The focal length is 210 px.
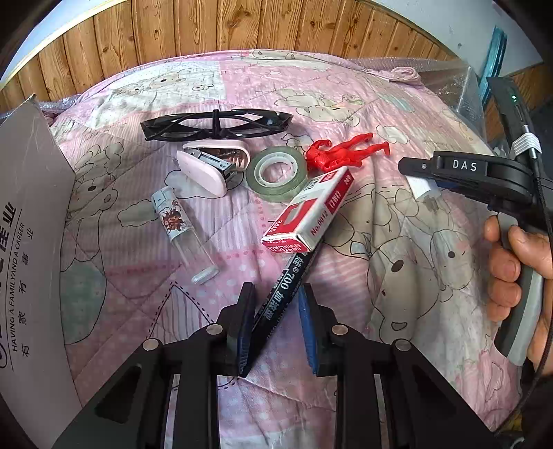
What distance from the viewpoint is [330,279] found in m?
0.136

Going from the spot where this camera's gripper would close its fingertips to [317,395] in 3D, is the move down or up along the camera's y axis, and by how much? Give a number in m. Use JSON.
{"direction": "down", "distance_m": 0.063}

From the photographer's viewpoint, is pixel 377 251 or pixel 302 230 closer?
pixel 302 230

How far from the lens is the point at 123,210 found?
0.143 meters

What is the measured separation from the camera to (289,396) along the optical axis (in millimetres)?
98

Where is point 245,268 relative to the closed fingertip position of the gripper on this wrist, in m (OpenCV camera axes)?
(-0.020, -0.013, 0.003)

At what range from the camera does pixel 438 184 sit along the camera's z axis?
0.551 ft

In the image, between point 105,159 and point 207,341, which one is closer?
point 207,341

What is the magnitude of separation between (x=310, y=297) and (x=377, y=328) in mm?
62

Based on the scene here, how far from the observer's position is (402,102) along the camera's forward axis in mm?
343

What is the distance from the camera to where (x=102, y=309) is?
104 millimetres

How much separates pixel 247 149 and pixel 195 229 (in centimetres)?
7.7

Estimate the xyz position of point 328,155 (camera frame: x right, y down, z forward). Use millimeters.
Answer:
(47, -71, 180)

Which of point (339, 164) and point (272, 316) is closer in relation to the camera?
point (272, 316)

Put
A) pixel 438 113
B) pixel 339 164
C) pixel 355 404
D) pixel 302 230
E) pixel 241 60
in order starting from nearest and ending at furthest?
pixel 355 404 → pixel 302 230 → pixel 339 164 → pixel 241 60 → pixel 438 113

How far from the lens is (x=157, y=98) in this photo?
0.235m

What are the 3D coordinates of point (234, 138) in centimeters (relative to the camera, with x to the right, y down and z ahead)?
(-3.8, -8.7, 17.7)

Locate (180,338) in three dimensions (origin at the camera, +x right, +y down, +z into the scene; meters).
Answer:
(-0.057, 0.062, 0.107)

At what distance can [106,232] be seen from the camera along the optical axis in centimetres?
13.1

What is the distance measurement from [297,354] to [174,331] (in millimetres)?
75

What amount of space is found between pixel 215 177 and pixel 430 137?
0.368 m

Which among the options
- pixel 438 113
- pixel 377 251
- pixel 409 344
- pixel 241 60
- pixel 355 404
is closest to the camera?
pixel 355 404

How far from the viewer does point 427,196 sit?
18.8 centimetres

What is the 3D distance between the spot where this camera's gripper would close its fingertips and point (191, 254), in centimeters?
6.0

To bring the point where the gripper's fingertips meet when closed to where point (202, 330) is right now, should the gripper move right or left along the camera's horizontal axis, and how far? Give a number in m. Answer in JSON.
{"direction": "left", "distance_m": 0.030}

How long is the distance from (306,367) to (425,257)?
0.134 metres

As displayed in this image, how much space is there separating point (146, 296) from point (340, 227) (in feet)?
0.480
